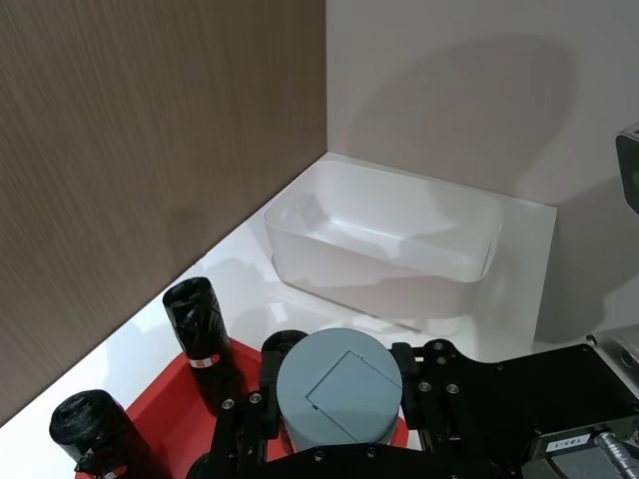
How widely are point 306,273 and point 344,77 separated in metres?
0.447

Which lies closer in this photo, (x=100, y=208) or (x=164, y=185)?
(x=100, y=208)

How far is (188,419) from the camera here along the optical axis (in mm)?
427

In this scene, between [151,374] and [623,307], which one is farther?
[623,307]

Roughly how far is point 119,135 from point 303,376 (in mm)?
403

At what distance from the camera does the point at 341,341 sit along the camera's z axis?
0.173 m

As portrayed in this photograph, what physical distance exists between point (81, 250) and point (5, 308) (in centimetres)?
9.1

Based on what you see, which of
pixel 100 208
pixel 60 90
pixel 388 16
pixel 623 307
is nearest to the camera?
pixel 60 90

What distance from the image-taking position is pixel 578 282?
77.2 centimetres

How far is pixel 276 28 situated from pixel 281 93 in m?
0.106

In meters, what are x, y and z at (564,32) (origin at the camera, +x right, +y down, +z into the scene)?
(0.354, -0.293, 0.567)

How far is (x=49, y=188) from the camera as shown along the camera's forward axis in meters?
0.400

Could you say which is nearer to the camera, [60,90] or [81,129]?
[60,90]

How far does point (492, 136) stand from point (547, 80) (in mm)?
123

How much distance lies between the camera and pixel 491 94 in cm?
66.4

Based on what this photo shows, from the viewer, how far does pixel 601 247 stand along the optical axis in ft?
2.339

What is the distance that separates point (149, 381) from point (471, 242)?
49.0 centimetres

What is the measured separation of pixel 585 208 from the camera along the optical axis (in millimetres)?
689

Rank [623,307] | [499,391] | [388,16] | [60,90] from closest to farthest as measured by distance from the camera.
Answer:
[499,391] → [60,90] → [388,16] → [623,307]

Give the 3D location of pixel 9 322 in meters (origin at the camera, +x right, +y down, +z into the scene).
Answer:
(-0.324, 0.092, 0.405)

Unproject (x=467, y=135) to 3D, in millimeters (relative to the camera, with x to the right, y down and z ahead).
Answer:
(272, -183, 727)

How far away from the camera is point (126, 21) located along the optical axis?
416mm

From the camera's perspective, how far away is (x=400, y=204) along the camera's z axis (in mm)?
631
